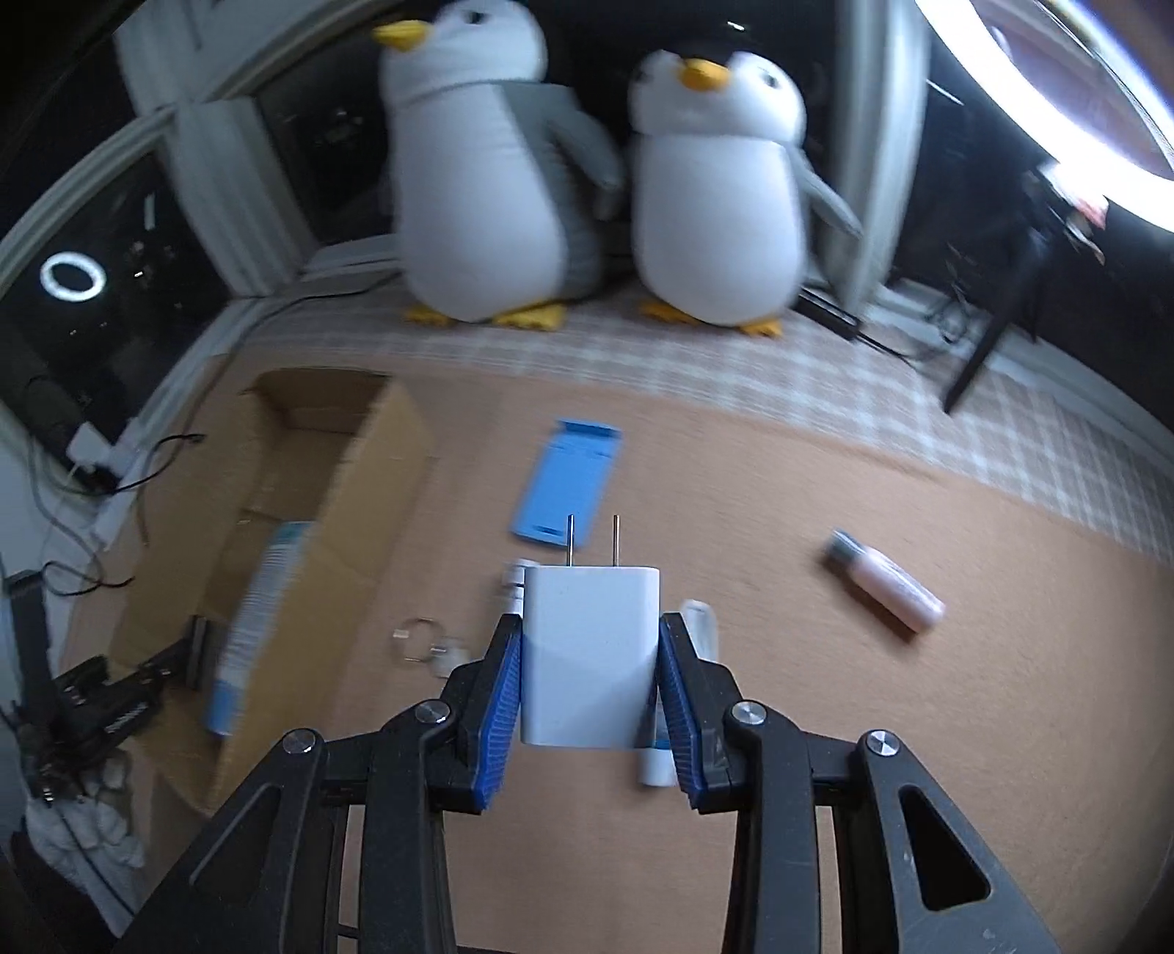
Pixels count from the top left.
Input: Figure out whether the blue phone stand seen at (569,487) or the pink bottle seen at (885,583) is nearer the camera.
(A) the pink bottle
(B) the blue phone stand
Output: A
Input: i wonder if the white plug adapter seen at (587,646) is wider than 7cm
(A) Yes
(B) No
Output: B
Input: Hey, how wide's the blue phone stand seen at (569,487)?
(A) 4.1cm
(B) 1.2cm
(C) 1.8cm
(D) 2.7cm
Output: A
